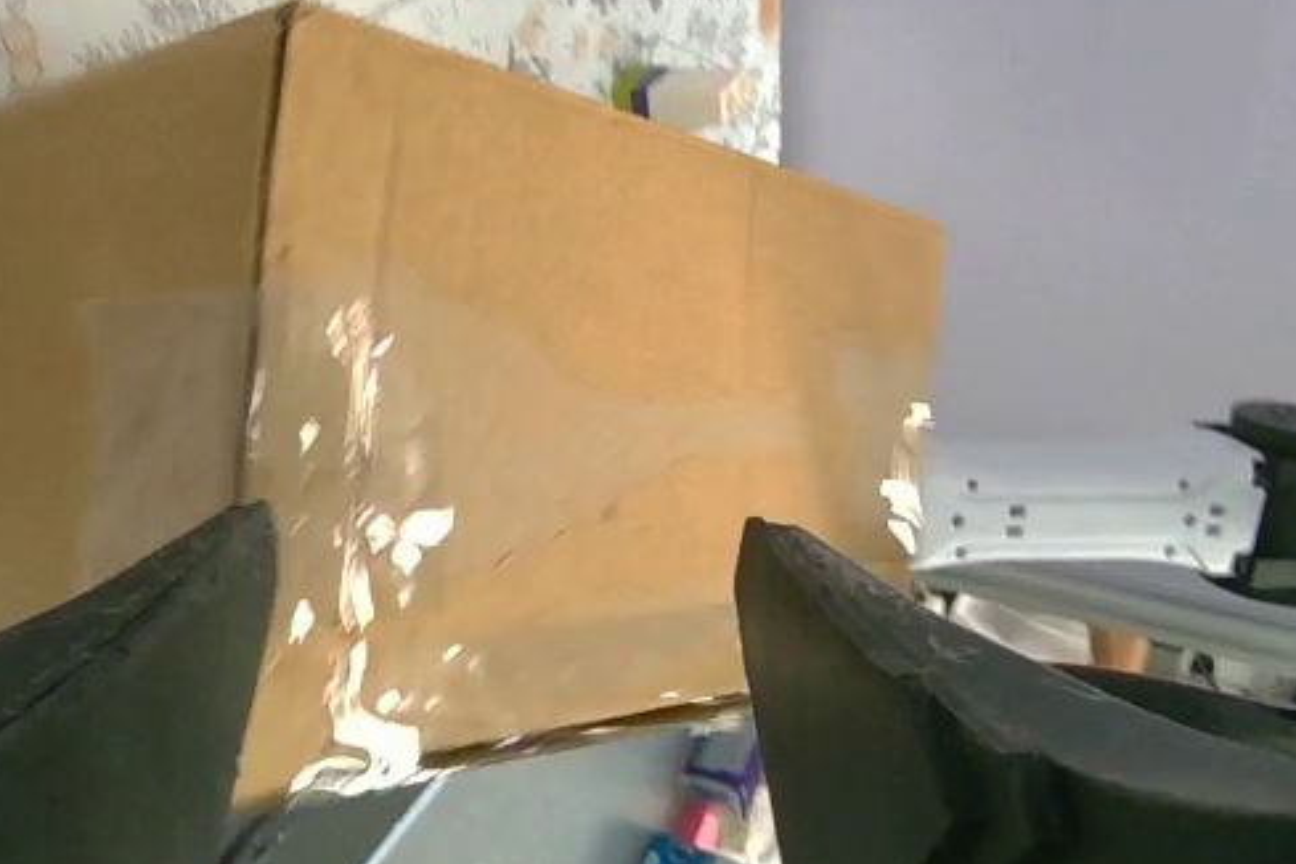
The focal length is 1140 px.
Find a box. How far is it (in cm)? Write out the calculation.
Location: (327, 276)
Endpoints: (256, 802), (505, 72)
Size in the image = √((505 − 256)² + (802 − 72)²) = 771 px
True size ≈ 11.6 cm
Depth = focal length × true size / size in the image = 1140 × 11.6 / 771 = 17.2 cm
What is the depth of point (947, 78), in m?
0.74
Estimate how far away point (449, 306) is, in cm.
17.9
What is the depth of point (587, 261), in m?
0.20
